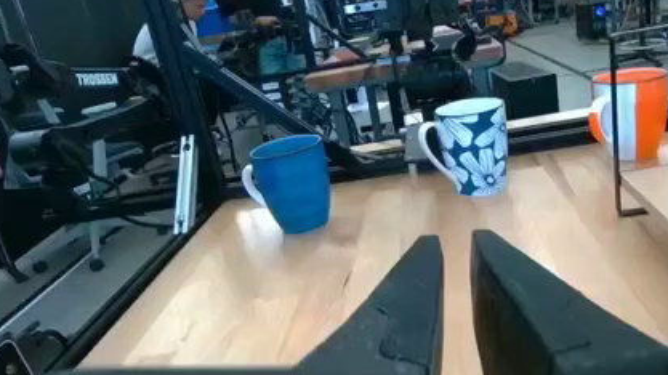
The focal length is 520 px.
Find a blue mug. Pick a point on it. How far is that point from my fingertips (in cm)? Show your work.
Where the fingertips would meet: at (451, 267), depth ≈ 10.9 cm
Blue mug: at (284, 177), depth ≈ 59.4 cm
Forward = object depth - fingertip depth = 59.4 - 10.9 = 48.5 cm
Right of the fingertips ≈ -14.3 cm
Down from the fingertips ≈ -2.0 cm
Total distance = √(forward² + right² + down²) = √(48.5² + (-14.3)² + (-2.0)²) = 50.6 cm
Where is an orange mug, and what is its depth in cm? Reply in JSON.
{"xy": [644, 90], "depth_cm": 61.2}
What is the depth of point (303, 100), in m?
2.33
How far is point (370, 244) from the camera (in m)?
0.57
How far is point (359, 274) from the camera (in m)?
0.51
